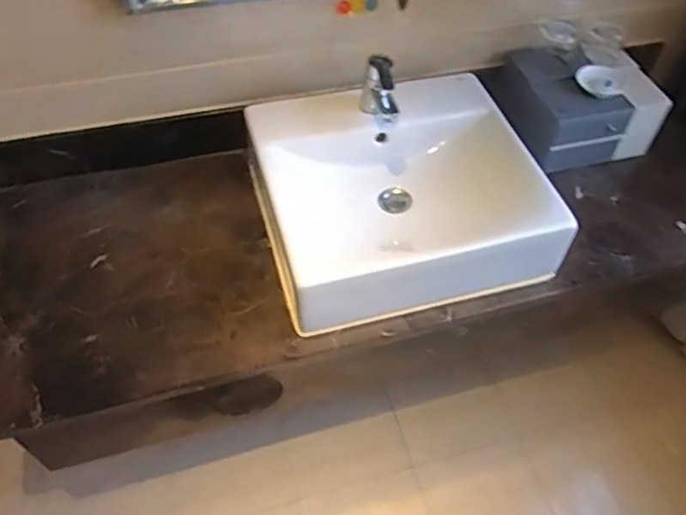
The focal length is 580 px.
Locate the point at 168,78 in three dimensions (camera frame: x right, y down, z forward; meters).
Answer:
(-0.308, -0.318, 1.054)

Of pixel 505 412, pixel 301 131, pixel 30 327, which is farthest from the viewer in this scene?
pixel 505 412

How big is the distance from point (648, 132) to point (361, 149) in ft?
1.95

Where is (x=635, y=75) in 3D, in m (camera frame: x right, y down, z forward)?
(0.582, -0.362, 1.145)

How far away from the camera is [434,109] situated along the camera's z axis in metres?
1.10

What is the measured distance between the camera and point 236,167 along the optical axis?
45.78 inches

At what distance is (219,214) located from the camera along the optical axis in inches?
42.57

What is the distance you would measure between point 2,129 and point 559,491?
1.42 meters

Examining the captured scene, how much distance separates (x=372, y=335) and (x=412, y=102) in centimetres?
45.8

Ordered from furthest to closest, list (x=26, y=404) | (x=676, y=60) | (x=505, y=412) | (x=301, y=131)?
(x=505, y=412), (x=676, y=60), (x=301, y=131), (x=26, y=404)

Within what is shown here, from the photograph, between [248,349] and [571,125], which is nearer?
[248,349]

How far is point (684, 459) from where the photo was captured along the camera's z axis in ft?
6.12

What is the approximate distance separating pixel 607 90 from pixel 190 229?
0.83m

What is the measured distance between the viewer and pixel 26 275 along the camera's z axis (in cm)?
99.1

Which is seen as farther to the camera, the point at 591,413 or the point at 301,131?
the point at 591,413

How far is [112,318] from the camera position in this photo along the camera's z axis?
37.15 inches

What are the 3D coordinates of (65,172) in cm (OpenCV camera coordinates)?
(-52.5, -16.0, 112.9)

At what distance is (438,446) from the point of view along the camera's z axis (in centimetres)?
148.2

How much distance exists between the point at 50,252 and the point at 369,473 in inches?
35.79

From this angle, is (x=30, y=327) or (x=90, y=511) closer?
(x=30, y=327)

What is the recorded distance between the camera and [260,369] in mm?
903

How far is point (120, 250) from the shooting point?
102.9 cm

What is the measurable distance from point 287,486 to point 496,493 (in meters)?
0.52
